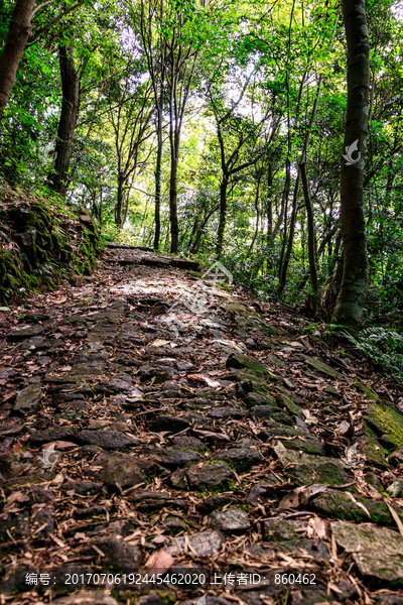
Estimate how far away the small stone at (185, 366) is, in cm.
276.3
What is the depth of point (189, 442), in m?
1.788
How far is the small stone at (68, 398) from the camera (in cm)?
207.4
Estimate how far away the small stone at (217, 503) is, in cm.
140.0
